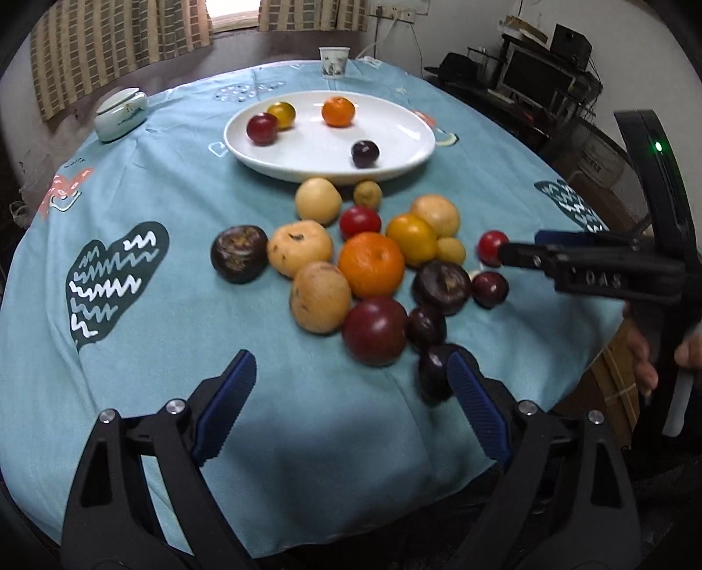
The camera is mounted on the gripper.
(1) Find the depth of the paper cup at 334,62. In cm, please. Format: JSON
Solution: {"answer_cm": 47.7}
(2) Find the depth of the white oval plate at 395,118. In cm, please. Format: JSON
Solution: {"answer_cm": 33.9}
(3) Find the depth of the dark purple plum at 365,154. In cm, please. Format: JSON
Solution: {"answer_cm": 25.7}
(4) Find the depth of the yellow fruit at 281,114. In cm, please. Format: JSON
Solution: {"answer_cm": 29.1}
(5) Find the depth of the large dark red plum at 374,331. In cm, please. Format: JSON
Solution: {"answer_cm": 14.3}
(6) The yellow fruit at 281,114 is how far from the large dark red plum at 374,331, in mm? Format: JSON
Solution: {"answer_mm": 297}
